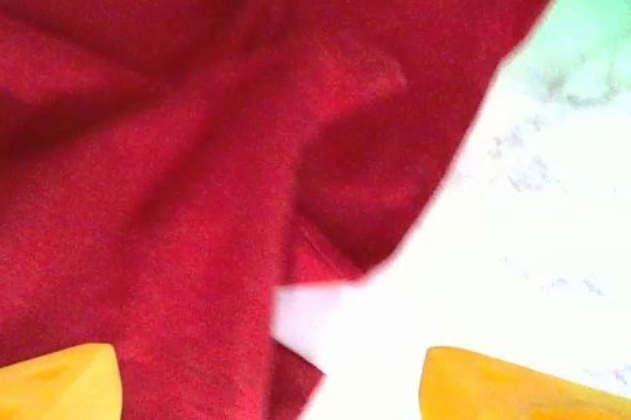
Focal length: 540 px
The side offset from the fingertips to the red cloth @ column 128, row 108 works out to 0.05 metres to the left.
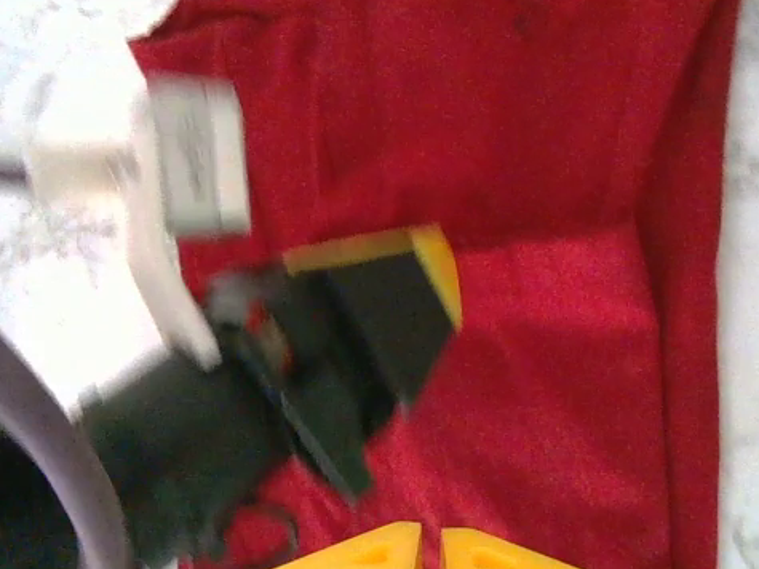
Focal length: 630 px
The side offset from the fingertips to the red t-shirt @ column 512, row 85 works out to 0.03 metres to the right.
